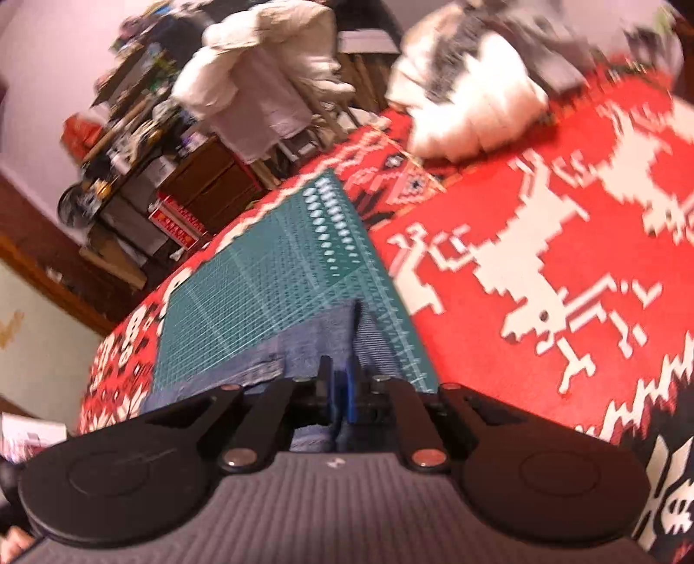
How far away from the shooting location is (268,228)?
358mm

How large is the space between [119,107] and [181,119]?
55.7 cm

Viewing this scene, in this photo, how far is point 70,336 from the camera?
1.265m

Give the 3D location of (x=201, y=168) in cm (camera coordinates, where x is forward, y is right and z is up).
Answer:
(158.2, -73.0, 64.6)

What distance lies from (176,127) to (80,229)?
44.64 inches

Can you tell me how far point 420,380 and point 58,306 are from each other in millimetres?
1875

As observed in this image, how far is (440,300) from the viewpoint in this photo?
0.179 meters

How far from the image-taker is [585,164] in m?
0.161

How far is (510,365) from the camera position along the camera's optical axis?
0.135 m

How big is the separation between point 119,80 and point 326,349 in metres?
2.176

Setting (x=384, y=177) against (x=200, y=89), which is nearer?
(x=384, y=177)

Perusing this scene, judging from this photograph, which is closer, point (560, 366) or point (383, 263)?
point (560, 366)

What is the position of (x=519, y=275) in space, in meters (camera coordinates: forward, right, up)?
(0.157, 0.101, 0.006)

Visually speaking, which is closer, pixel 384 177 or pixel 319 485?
pixel 319 485

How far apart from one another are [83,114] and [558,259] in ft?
7.851

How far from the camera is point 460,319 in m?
0.164

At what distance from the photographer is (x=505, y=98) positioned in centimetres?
17.3

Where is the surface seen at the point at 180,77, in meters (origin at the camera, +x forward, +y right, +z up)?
(0.702, -0.442, 0.594)

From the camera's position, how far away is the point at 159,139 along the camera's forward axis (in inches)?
56.84

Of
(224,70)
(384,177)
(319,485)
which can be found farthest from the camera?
(224,70)

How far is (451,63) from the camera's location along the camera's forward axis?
198 mm

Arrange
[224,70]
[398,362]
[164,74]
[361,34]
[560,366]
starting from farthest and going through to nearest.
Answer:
[164,74]
[361,34]
[224,70]
[398,362]
[560,366]

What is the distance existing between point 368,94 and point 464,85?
140.9cm
